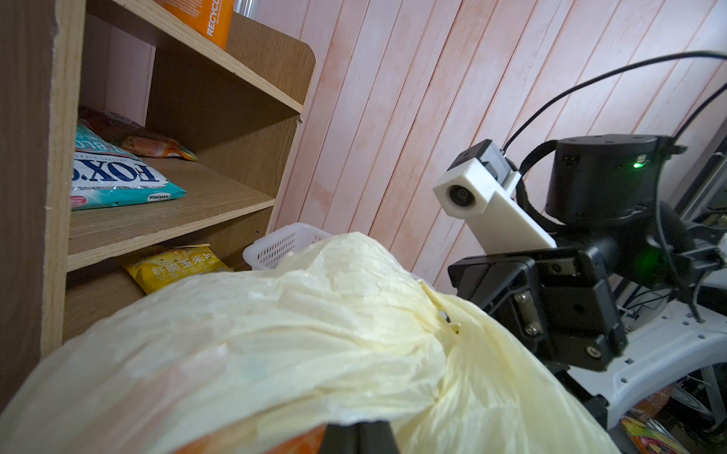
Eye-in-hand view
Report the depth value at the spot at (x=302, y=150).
approx. 65.1cm
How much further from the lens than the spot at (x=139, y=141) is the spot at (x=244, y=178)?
approx. 10.4cm
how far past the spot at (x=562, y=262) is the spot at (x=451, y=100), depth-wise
approx. 41.2cm
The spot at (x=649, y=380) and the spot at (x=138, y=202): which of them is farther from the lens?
the spot at (x=649, y=380)
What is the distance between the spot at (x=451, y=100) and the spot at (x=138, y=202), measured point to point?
approx. 59.9cm
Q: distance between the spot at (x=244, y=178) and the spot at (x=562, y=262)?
approx. 44.8cm
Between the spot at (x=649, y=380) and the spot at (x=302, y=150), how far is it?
approx. 70.2cm
